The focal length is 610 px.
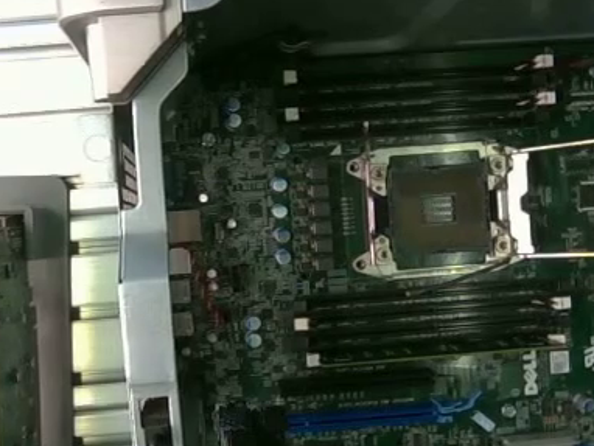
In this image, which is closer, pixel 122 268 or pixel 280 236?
pixel 122 268

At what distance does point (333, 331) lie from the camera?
1.152 ft

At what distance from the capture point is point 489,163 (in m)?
0.368

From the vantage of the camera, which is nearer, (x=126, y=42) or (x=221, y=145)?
(x=126, y=42)

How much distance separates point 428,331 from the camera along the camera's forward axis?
1.192 ft

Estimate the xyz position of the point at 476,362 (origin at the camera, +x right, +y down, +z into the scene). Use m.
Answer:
(0.104, 0.082, 0.370)

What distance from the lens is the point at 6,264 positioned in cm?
28.6

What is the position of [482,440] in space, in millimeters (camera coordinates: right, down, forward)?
(108, 128, 370)

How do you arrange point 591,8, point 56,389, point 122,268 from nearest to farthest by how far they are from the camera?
point 122,268
point 591,8
point 56,389

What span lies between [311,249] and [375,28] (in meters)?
0.123

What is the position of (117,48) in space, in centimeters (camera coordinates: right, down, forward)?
(-6.0, -5.8, 20.0)

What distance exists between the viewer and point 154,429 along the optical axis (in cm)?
19.7

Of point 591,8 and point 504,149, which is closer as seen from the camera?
point 591,8

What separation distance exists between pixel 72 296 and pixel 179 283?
0.254 ft

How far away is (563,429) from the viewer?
1.235 ft

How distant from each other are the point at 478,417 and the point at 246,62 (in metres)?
0.245

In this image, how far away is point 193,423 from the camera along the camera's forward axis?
0.904 feet

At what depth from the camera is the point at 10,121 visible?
0.350 meters

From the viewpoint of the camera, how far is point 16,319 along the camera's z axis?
30.1 centimetres

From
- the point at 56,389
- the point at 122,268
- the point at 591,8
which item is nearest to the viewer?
the point at 122,268

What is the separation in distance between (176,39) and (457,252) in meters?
0.220

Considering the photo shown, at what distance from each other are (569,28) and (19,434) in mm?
364

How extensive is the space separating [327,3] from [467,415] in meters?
0.247
